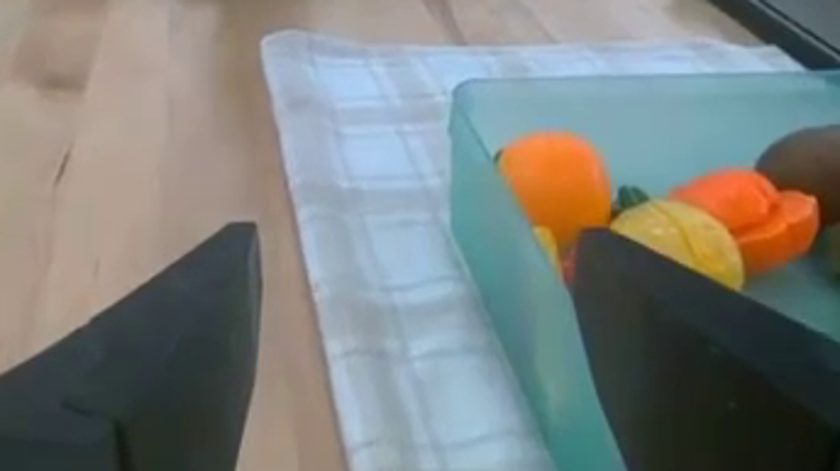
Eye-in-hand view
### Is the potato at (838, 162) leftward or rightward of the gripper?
right

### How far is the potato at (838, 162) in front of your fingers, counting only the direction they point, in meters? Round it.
0.22

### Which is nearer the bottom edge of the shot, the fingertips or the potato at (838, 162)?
the fingertips

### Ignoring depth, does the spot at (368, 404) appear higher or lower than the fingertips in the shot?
lower

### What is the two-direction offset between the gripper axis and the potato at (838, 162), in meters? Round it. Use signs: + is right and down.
0.21, 0.07

